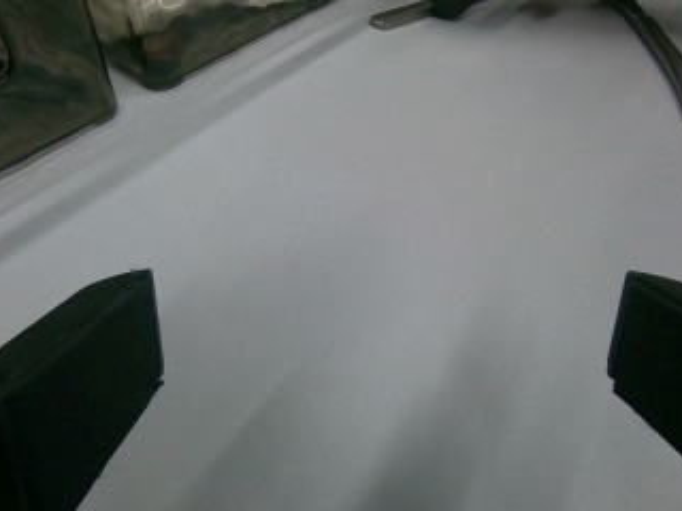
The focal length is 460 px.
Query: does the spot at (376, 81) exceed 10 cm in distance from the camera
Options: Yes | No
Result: Yes
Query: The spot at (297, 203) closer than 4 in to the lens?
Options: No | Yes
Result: No
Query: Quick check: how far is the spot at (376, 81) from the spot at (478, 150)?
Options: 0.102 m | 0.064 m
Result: 0.064 m
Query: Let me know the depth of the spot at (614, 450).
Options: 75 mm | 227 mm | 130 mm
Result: 130 mm
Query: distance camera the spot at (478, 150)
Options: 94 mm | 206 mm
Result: 206 mm
